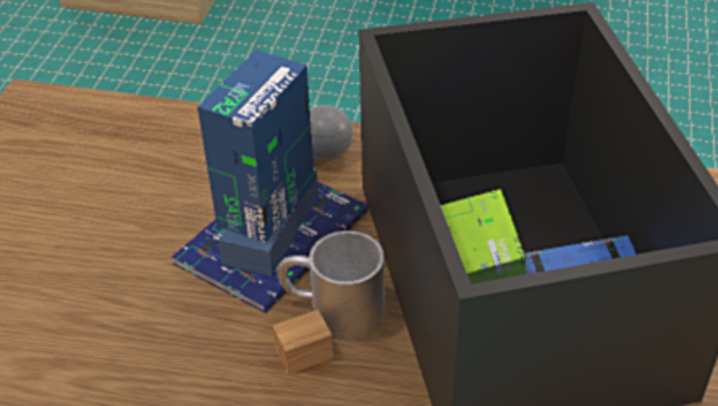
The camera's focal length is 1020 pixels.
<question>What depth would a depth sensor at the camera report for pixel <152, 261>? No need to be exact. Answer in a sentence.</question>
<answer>Pixel <152, 261> sits about 113cm away.</answer>
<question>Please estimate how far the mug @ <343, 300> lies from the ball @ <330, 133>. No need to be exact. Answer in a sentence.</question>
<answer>It comes to 27cm.</answer>
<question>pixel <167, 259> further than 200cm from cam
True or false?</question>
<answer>False</answer>
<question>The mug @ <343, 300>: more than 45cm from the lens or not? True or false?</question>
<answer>True</answer>
